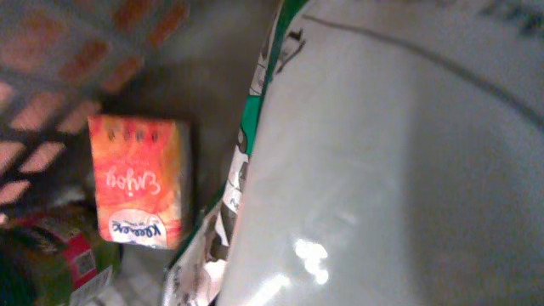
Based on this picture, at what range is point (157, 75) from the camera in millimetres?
164

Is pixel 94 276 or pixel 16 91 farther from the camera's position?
pixel 94 276

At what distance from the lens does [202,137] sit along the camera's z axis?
0.17 m

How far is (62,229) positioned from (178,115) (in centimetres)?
9.1

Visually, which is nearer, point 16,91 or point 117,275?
point 16,91

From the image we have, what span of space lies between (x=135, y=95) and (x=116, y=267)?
0.365ft

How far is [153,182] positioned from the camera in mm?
148

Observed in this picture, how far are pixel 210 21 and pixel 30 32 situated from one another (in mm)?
82

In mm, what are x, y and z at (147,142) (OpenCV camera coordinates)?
(-66, -6, 145)

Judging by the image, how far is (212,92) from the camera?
0.537 ft

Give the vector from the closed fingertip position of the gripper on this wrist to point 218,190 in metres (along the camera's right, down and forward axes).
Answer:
(-0.032, -0.011, 0.073)

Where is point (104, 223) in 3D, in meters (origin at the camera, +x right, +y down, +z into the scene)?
(-0.096, 0.040, 0.157)

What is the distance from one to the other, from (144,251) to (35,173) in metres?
0.08

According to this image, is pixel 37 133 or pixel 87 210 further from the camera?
pixel 87 210

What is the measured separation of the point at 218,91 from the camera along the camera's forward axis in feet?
0.53

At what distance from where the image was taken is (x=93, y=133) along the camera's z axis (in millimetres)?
148

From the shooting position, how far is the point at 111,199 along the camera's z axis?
0.15m

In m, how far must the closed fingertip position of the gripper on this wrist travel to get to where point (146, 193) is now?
0.09

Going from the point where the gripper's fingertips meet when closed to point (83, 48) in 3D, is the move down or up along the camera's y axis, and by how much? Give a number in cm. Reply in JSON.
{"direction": "up", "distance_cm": 8.0}

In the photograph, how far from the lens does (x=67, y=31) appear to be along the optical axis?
0.357 feet

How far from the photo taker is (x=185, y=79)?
0.17m

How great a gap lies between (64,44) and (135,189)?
0.07 metres

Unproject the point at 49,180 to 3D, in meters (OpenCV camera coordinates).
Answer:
(-0.146, 0.018, 0.178)

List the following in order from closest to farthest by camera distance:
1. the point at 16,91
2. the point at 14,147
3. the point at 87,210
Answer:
the point at 16,91 < the point at 14,147 < the point at 87,210

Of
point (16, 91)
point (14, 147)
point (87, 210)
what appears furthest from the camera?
point (87, 210)

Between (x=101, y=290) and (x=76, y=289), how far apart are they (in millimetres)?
25
